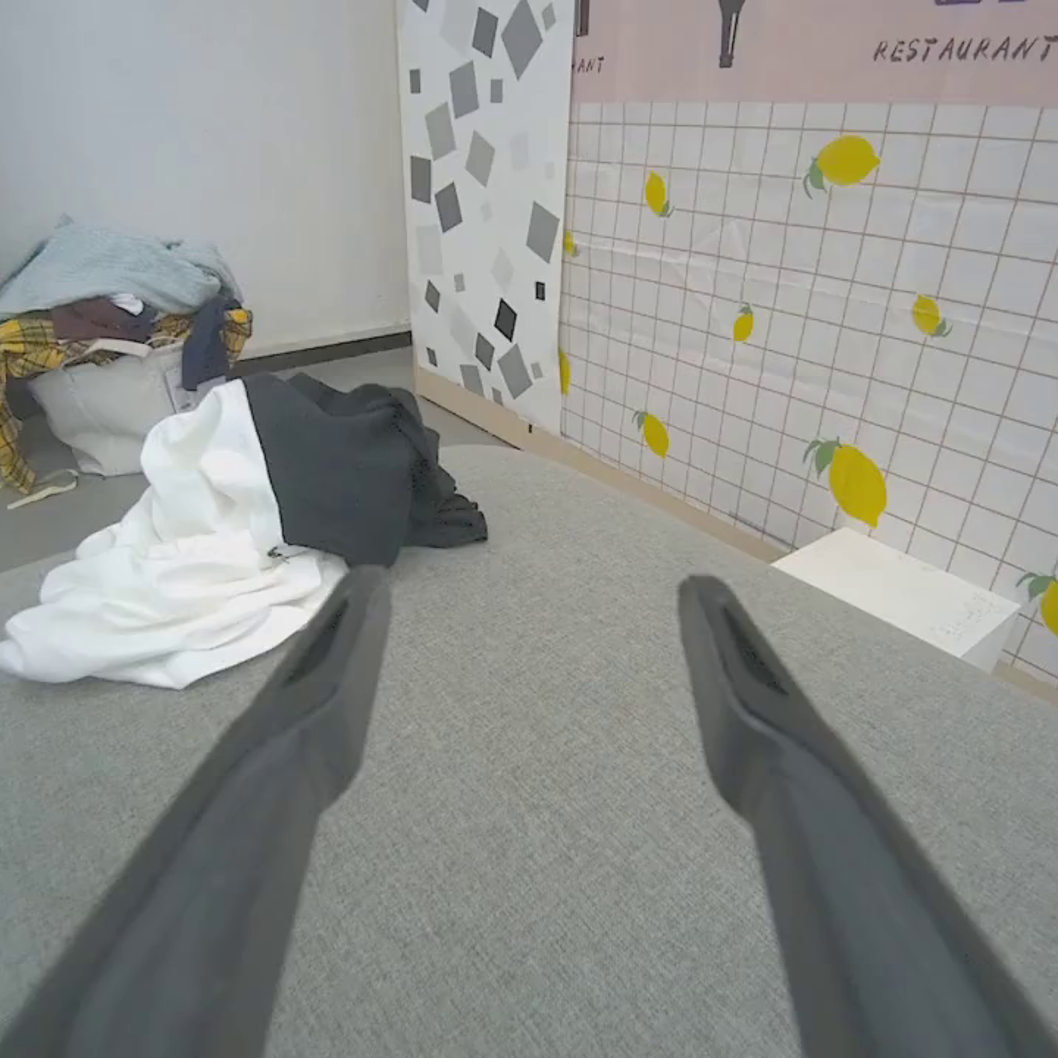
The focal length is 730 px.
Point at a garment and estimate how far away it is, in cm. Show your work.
Position in the image: (372, 501)
Edge pixels: (349, 393), (393, 562)
Span in pixels = sqrt((393 - 349)^2 + (562 - 393)^2) = 175 px
True span: about 10.1 cm
Distance = focal length * true span / span in pixels = 730 * 10.1 / 175 = 42.1 cm
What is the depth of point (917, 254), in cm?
78.0
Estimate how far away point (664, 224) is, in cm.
104.4
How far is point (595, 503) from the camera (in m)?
0.536
